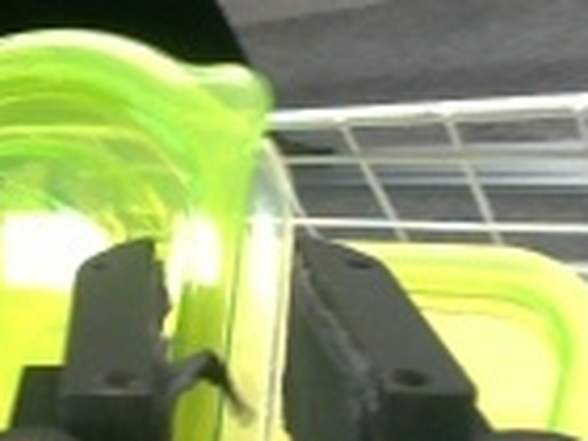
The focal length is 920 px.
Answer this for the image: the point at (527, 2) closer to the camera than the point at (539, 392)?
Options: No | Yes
No
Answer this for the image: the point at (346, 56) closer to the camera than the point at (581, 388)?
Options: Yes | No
No
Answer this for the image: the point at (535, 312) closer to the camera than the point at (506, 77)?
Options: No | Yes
Yes
